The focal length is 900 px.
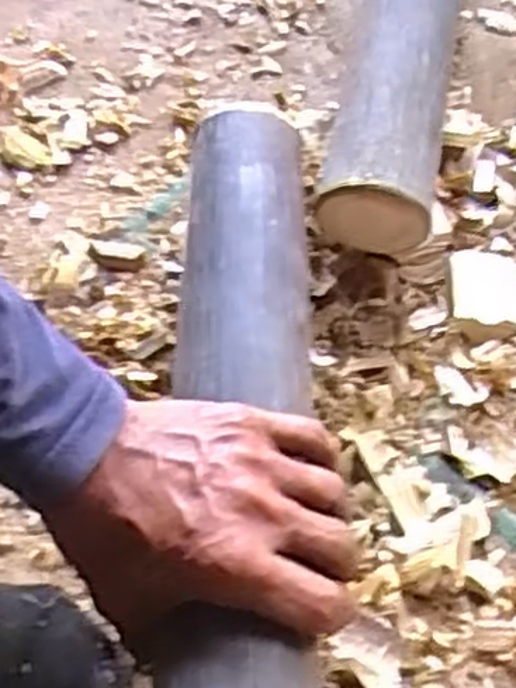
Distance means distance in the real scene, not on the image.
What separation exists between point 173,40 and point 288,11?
0.098 meters

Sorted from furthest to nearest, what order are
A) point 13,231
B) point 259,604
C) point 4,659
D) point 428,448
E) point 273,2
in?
point 273,2
point 13,231
point 428,448
point 4,659
point 259,604

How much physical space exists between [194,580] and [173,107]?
1.246ft

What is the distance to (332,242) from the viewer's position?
606mm

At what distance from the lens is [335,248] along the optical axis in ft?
1.984

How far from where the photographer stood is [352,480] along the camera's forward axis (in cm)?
53.5

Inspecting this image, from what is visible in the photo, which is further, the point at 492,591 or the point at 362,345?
the point at 362,345

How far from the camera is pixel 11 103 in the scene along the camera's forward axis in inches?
26.44

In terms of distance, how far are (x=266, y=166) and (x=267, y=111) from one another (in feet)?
0.157

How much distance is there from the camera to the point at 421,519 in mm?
526

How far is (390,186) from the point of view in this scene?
0.533 m

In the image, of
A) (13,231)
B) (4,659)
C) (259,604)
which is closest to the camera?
(259,604)

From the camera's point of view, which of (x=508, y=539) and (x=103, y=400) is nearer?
(x=103, y=400)

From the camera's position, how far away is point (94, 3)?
2.358 ft

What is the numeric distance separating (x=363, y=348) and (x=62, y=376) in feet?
0.737

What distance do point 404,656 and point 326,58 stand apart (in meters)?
0.439

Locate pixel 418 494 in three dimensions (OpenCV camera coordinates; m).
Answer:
(0.093, 0.085, 0.533)

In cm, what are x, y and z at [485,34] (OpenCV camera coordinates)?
(18.6, -25.2, 69.4)

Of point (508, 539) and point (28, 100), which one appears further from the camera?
point (28, 100)

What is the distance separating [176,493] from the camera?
1.357 ft

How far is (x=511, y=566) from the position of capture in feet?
1.687

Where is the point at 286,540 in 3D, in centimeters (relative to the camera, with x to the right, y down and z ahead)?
(1.4, 8.5, 41.8)

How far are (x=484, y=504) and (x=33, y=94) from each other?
437mm
